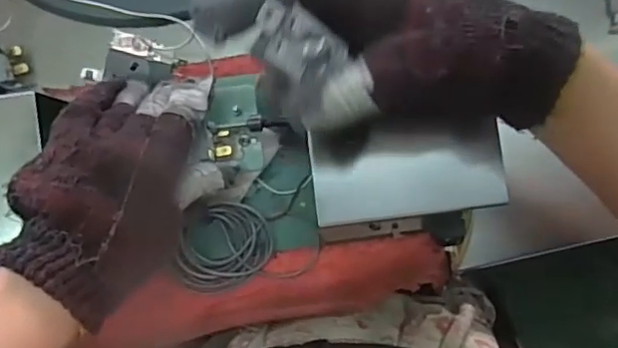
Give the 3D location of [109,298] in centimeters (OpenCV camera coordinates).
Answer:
(-10.9, 6.8, 31.9)

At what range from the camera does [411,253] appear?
17.36 inches

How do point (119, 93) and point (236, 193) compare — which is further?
point (236, 193)

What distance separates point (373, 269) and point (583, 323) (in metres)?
1.089

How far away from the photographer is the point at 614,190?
31.9 centimetres

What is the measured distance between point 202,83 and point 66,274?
0.148 meters

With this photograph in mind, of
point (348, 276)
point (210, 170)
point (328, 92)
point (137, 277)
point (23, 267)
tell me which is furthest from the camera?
point (348, 276)

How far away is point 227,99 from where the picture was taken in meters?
0.405

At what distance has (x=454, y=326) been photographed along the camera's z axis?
0.420 m

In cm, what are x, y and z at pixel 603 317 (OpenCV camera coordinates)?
(66.2, 32.3, 129.5)

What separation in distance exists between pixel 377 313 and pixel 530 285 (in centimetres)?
110.0

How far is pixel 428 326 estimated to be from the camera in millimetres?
423

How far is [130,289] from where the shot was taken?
0.333 m

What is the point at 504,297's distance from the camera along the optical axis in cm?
142.5

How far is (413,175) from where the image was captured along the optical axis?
1.179 ft

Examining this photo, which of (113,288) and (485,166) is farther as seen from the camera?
(485,166)

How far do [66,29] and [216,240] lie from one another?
0.292 metres

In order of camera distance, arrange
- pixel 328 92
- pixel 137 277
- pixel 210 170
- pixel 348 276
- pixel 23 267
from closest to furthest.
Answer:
pixel 328 92 < pixel 23 267 < pixel 137 277 < pixel 210 170 < pixel 348 276

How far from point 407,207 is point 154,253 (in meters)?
0.156

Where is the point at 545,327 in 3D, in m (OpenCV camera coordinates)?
(0.567, 0.368, 1.382)

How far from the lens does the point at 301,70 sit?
0.943 ft

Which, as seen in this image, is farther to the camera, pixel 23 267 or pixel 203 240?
pixel 203 240

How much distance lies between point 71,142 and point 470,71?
221 mm
